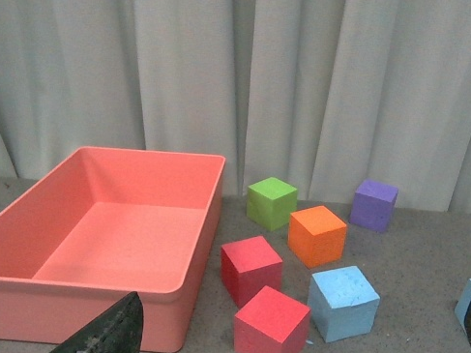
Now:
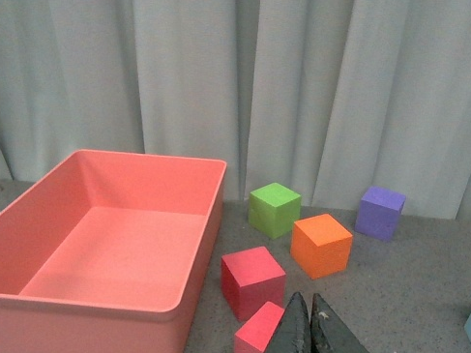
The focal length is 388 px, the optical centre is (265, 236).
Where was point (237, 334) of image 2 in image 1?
[237, 315]
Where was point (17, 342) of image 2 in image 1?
[29, 326]
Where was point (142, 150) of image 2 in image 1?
[143, 147]
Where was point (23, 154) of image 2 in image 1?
[28, 152]
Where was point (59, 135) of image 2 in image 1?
[63, 134]
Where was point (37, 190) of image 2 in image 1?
[42, 186]
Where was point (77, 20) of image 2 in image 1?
[80, 22]
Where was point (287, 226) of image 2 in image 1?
[284, 219]
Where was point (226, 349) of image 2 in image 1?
[227, 333]
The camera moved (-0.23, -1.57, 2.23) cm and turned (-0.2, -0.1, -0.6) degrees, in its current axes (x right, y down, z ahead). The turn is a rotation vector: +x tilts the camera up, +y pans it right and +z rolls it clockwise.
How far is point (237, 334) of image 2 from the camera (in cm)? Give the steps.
Same point in image 1: (237, 315)
Lens distortion: small
With the camera's turn undone = (237, 315) rotated by (0.2, 0.1, 0.6) degrees = (237, 313)
Disparity in y = 313 - 334 = -21 px
Pixels from centre = 313 - 236 = 77 px
Depth = (focal length * move down - pixels from centre * move ahead) / disparity = (388 * (-1.57) - 77 * 2.23) / (-21) = (-609.16 - 171.71) / (-21) = -780.87 / (-21) = 37.2 cm
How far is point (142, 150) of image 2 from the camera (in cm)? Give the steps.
Same point in image 1: (143, 147)
Lens distortion: small
With the camera's turn undone = (143, 147) rotated by (0.2, 0.1, 0.6) degrees = (145, 144)
Disparity in y = 144 - 150 = -6 px, too small to triangulate
Estimated depth ~ 71.1 cm
